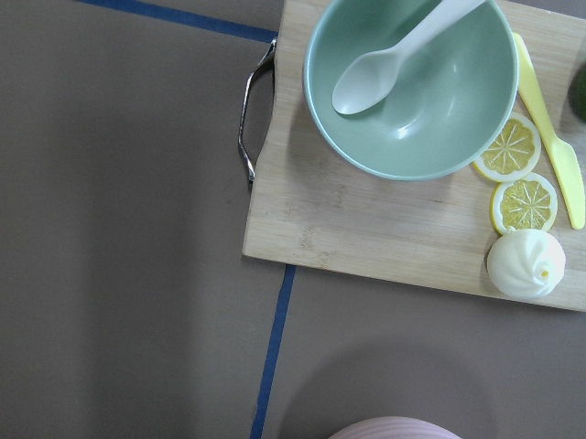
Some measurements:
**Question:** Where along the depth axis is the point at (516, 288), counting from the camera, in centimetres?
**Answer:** approx. 34.1 cm

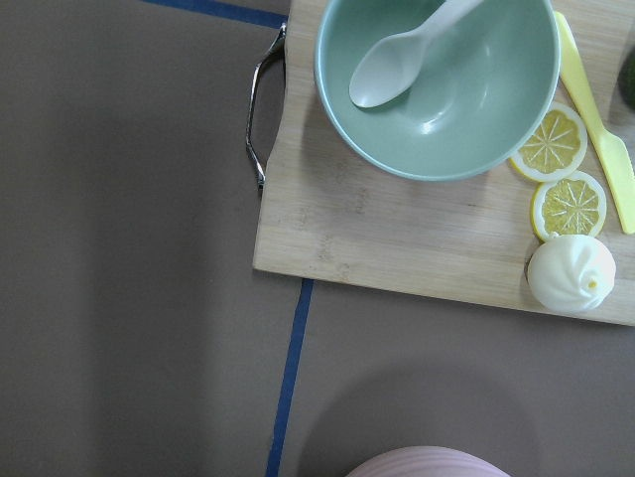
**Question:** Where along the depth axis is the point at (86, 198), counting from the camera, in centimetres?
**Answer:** approx. 33.2 cm

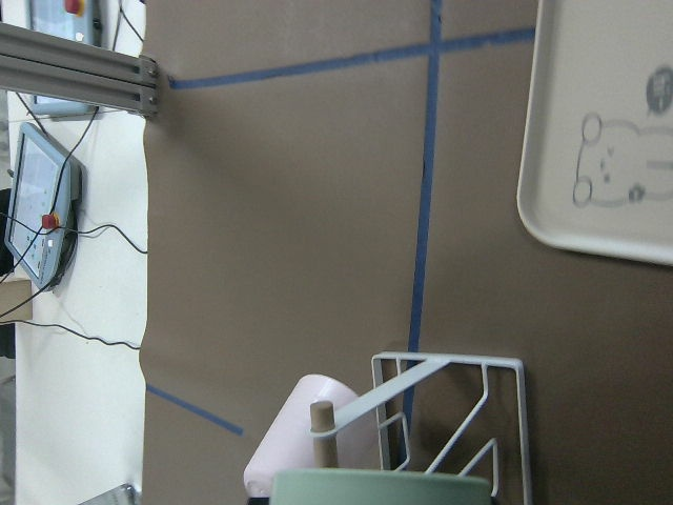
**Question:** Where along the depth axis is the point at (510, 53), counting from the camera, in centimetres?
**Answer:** approx. 36.9 cm

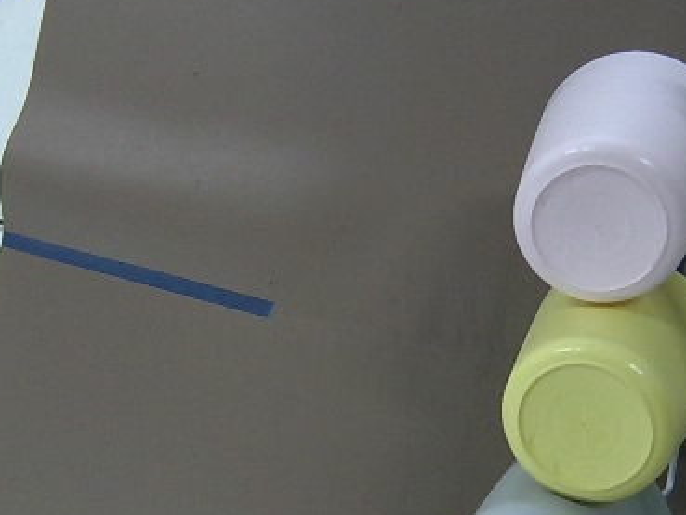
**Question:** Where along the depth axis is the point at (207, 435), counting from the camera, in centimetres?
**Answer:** approx. 51.3 cm

